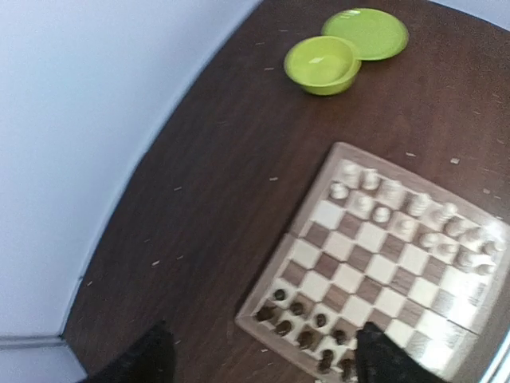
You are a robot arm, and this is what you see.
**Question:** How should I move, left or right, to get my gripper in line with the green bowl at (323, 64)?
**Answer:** right

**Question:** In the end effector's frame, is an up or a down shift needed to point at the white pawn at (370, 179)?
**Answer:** down

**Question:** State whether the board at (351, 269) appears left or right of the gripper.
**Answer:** right

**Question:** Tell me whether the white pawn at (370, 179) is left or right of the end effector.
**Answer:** right

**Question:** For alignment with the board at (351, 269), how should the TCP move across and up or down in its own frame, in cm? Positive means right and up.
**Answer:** (10.6, -11.7)

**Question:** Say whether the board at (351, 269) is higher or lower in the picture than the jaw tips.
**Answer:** higher

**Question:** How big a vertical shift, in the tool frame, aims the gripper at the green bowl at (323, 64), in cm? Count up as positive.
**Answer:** 12.8

